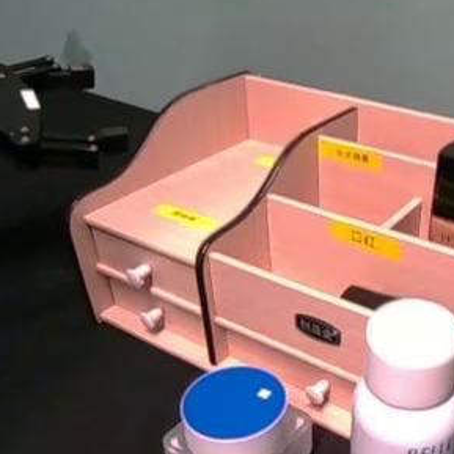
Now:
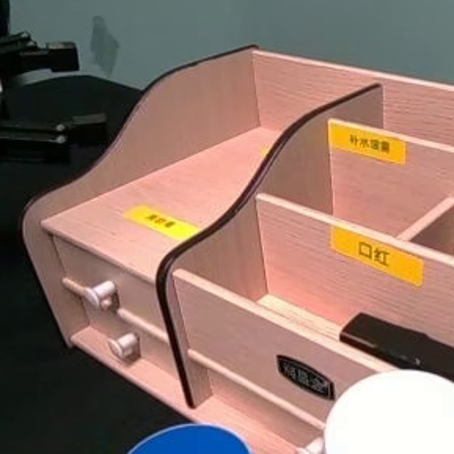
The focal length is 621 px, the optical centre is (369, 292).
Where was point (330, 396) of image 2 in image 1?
[337, 342]
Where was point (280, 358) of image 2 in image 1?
[298, 316]
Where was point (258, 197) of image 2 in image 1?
[269, 196]
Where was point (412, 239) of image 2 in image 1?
[392, 228]
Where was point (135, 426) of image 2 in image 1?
[168, 380]
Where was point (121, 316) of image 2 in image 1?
[153, 293]
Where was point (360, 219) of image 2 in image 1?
[342, 215]
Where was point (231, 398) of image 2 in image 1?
[248, 354]
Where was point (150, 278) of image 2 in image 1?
[189, 260]
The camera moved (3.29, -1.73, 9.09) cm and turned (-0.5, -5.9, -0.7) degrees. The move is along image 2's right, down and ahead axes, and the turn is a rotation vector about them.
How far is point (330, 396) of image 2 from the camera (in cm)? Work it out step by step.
In image 1: (337, 342)
Lens distortion: small
With the camera's turn undone = (337, 342) rotated by (0.5, 5.9, 0.7) degrees = (400, 337)
Parallax in x = 400 - 330 = 70 px
Pixels from centre = 400 - 369 = 31 px
Depth = (focal length * move right - pixels from centre * move ahead) / parallax = (621 * 3.29 - 31 * 9.09) / 70 = (2043.09 - 281.79) / 70 = 1761.3 / 70 = 25.2 cm
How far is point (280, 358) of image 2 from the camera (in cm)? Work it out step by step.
In image 1: (298, 316)
Lens distortion: small
With the camera's turn undone = (298, 316) rotated by (0.5, 5.9, 0.7) degrees = (362, 310)
Parallax in x = 362 - 280 = 82 px
Pixels from centre = 362 - 369 = -7 px
Depth = (focal length * move right - pixels from centre * move ahead) / parallax = (621 * 3.29 - (-7) * 9.09) / 82 = (2043.09 - (-63.63)) / 82 = 2106.72 / 82 = 25.7 cm
